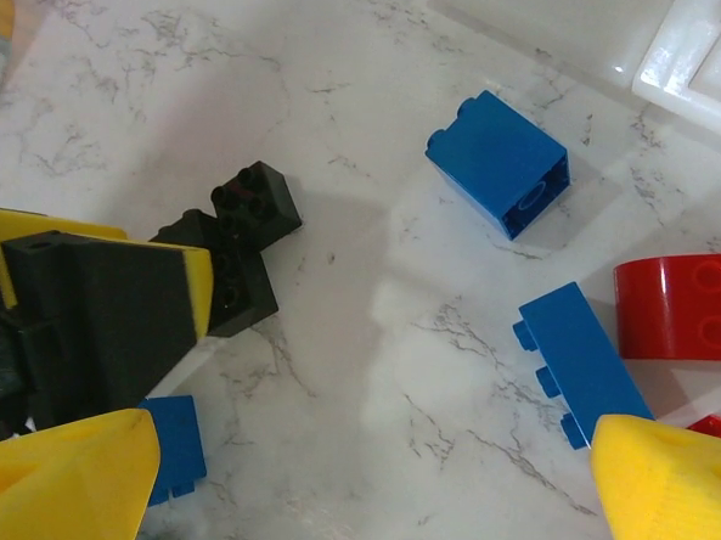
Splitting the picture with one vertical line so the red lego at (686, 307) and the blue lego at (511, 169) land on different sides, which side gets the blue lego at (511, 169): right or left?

left

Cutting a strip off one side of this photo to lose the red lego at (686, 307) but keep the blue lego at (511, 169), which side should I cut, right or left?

right

